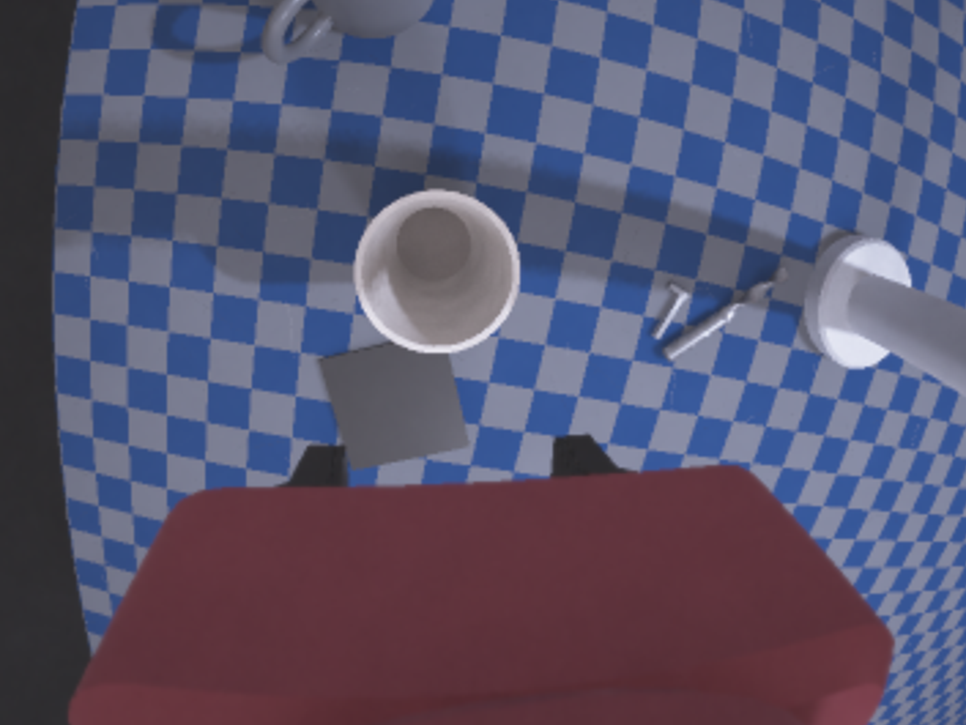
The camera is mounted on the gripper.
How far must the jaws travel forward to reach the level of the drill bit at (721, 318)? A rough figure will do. around 0.21 meters
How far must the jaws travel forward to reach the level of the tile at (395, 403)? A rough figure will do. around 0.22 meters
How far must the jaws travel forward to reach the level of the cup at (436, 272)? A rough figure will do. around 0.22 meters
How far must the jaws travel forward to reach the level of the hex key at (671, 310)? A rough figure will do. around 0.21 meters
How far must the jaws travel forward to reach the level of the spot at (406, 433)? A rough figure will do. around 0.22 meters
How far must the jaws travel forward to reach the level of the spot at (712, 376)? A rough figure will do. around 0.22 meters
